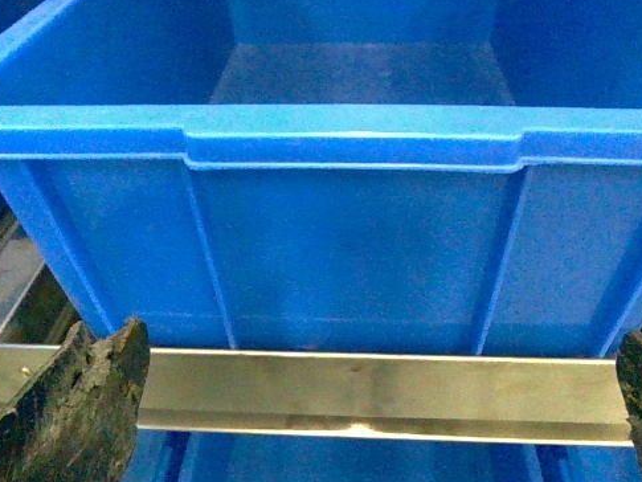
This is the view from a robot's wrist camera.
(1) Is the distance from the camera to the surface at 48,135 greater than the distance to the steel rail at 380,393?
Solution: No
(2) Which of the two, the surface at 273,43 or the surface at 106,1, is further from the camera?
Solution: The surface at 273,43
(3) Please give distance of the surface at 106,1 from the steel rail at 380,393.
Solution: 28.3 cm
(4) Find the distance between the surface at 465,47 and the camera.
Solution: 60.6 cm
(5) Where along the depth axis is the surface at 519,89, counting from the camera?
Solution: 48.7 cm
